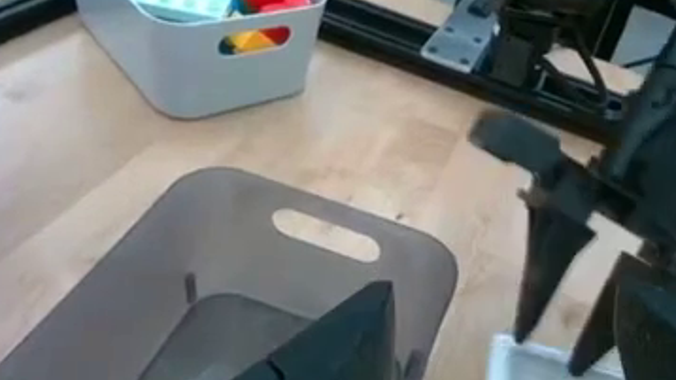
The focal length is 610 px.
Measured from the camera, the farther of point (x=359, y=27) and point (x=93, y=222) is point (x=359, y=27).
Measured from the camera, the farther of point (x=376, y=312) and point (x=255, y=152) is point (x=255, y=152).
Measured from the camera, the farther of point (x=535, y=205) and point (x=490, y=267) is point (x=490, y=267).
